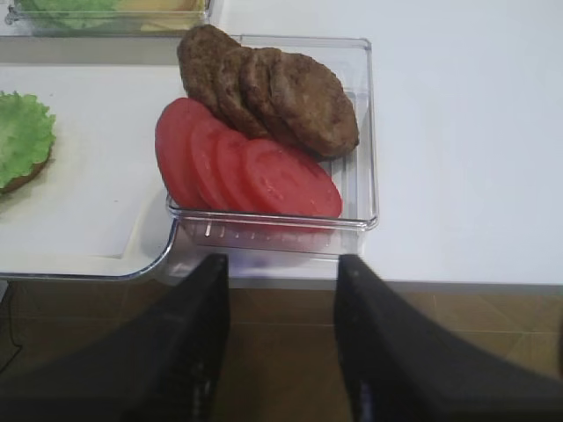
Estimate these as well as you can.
| the lettuce leaf near (26, 123) depth | 35 cm |
| the lettuce leaf near (26, 123) lateral side vs the fingertips | left |
| forward end effector travel left to the tomato slice near (288, 184) | 18 cm |
